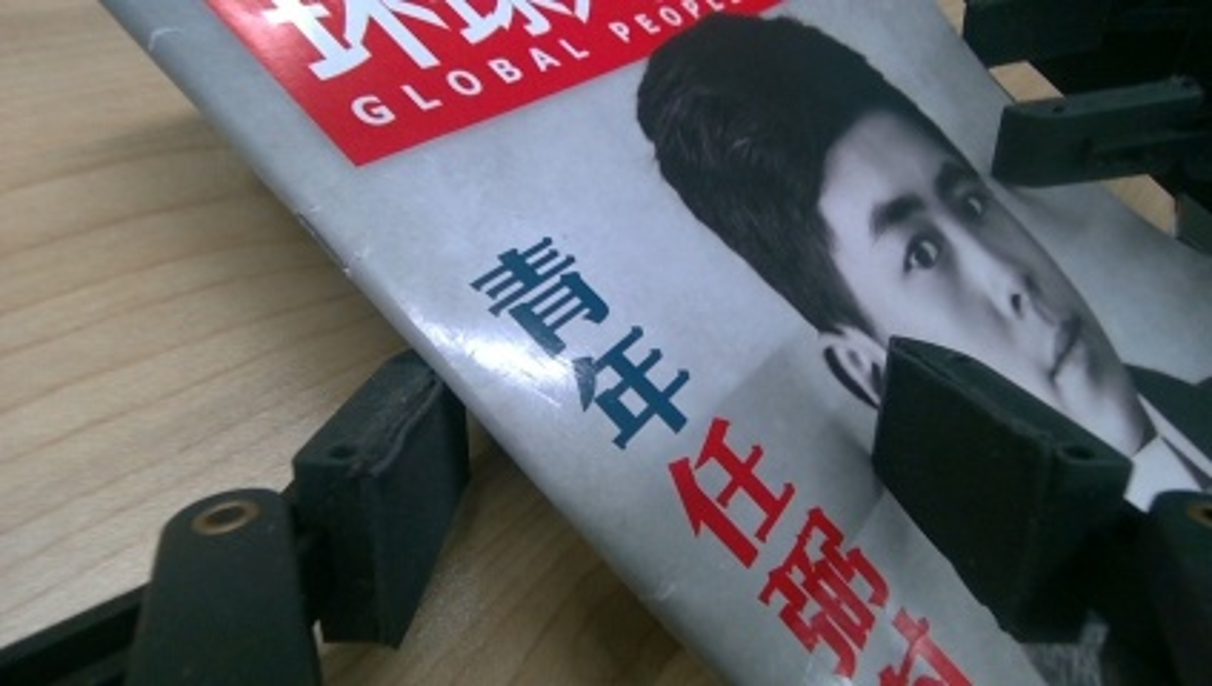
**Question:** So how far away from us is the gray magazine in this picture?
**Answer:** 108mm

